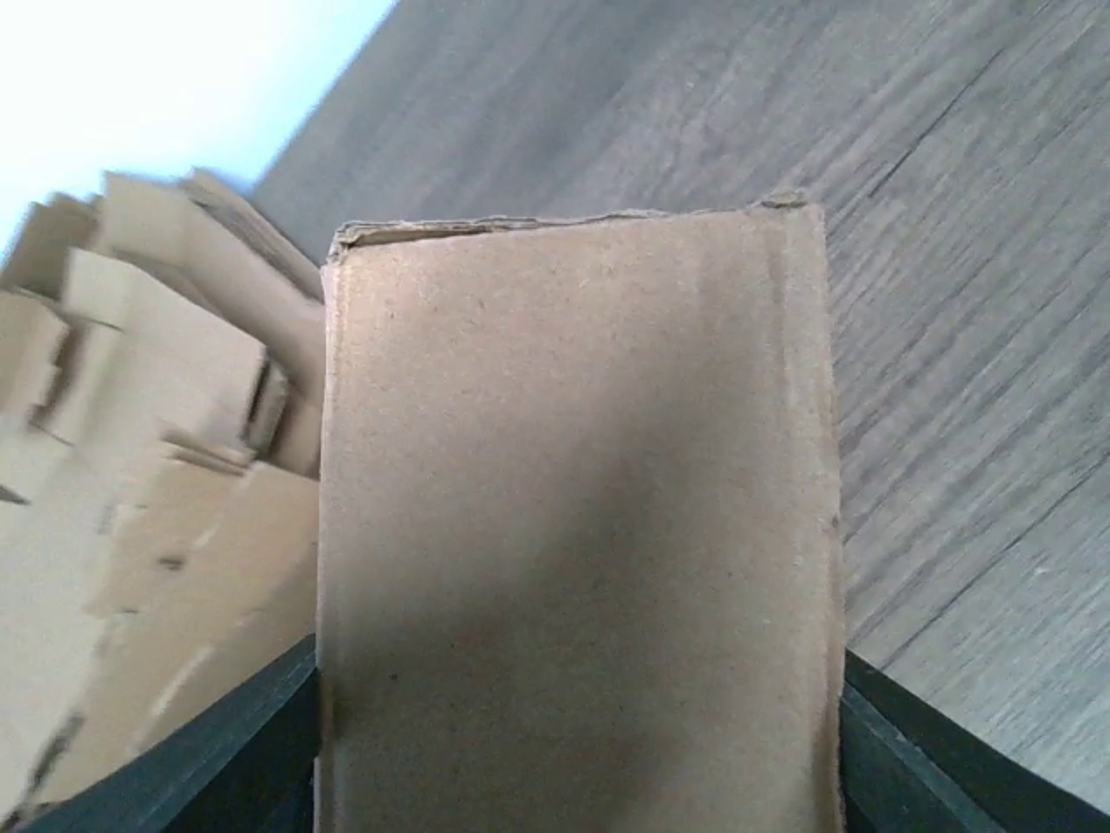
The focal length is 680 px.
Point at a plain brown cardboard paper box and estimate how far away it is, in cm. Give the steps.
Pixel: (583, 608)
Opposite edges: (321, 517), (836, 517)
Apparent size = 836 - 321 = 515 px
Actual size ≈ 6.1 cm
Distance = focal length × actual size / apparent size = 680 × 6.1 / 515 = 8.1 cm
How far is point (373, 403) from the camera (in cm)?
8.3
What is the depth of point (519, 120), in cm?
39.4
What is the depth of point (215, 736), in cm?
6.3
